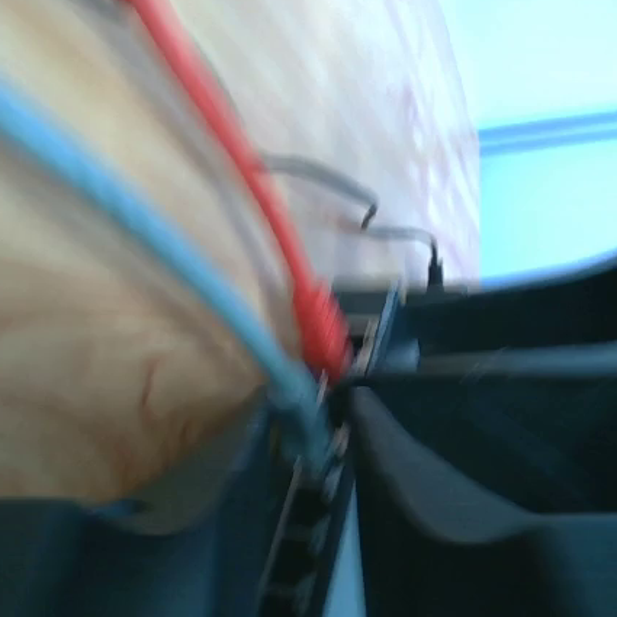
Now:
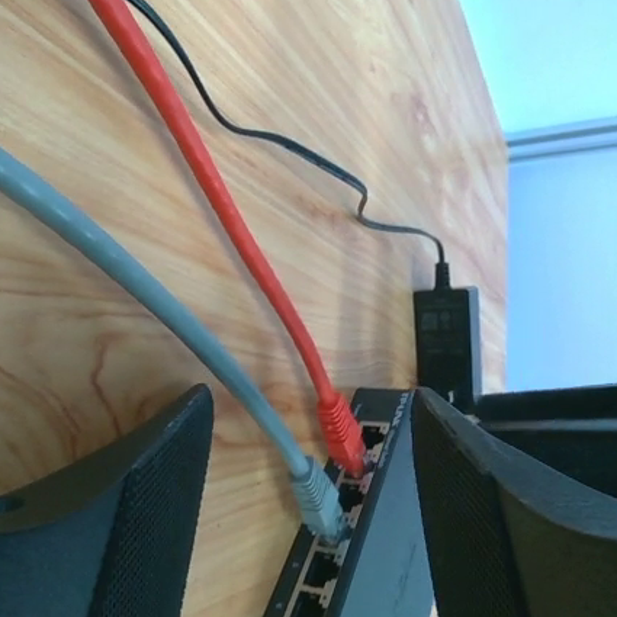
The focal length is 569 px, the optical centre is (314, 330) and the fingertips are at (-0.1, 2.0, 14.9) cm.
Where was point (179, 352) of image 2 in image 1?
[217, 369]
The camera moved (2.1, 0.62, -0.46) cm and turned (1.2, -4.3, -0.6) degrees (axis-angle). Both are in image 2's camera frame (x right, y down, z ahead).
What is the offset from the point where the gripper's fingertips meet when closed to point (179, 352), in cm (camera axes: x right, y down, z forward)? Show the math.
In image 1: (217, 369)
Lens distortion: small
Without the rotation = (217, 369) rotated by (-1.2, 4.3, 0.6) degrees = (260, 380)
Disparity in x = 260 - 179 = 81 px
Pixels from centre = 260 - 314 = -54 px
Depth = (focal length * move right - pixels from centre * move ahead) / disparity = (569 * 2.1 - (-54) * (-0.46)) / 81 = (1194.9 - 24.84) / 81 = 1170.06 / 81 = 14.4 cm
Right of the camera = (x - centre x) * depth / focal length = (179 - 314) * 14.4 / 569 = -3.4 cm
Down from the camera = (y - centre y) * depth / focal length = (352 - 330) * 14.4 / 569 = 0.6 cm
Offset = (right, down, depth) - fingertips = (-3.4, 0.6, 14.4) - (-0.1, 2.0, 14.9) = (-3.3, -1.4, -0.5) cm
Between the fingers? maybe
